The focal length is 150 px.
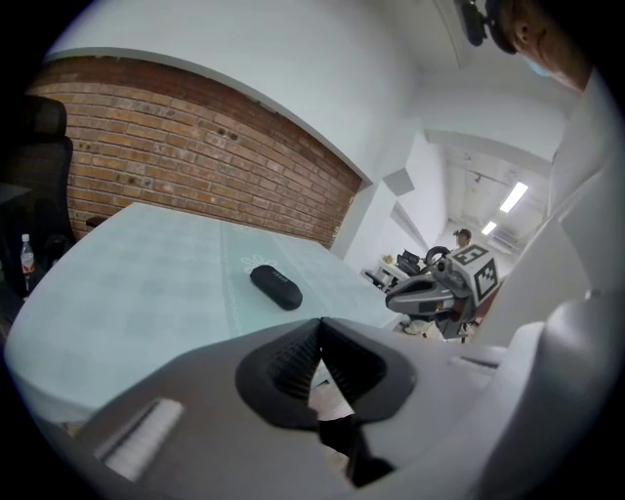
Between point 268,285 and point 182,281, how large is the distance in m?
0.200

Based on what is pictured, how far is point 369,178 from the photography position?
108.8cm

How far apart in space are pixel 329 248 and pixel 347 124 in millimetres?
1003

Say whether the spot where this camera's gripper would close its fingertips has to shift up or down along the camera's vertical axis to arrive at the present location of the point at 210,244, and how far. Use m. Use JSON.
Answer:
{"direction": "up", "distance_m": 0.068}

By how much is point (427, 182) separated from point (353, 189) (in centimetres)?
160.2

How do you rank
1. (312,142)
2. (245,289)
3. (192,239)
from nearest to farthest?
(245,289), (192,239), (312,142)

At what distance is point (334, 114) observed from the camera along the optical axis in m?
0.696

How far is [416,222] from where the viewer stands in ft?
6.999

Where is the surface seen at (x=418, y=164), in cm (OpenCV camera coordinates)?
(93.8, -76.1, 105.6)

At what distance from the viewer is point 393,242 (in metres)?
2.245

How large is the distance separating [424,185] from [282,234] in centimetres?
220.6

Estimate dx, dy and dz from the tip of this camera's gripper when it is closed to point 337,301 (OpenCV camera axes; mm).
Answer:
(70, 124, 366)

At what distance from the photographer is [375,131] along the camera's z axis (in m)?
0.918

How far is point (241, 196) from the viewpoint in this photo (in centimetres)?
75.6

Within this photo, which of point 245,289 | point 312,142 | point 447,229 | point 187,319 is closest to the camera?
point 187,319

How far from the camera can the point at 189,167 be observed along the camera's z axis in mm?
536

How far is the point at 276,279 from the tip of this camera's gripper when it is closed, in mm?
267

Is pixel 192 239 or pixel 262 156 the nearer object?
pixel 192 239

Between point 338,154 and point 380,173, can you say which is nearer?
point 338,154

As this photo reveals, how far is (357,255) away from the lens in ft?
4.449

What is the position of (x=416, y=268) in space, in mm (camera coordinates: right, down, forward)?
(1632, 308, 2069)

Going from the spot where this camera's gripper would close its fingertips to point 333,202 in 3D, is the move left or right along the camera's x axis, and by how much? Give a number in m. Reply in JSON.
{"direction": "right", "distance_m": 0.148}

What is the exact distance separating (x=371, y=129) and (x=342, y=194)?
0.571 meters

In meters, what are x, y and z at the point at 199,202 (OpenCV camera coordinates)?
(-0.598, -0.242, 0.637)

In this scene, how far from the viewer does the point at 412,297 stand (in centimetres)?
20.1

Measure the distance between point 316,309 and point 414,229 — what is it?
9.296 ft

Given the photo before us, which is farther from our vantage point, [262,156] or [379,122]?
[379,122]
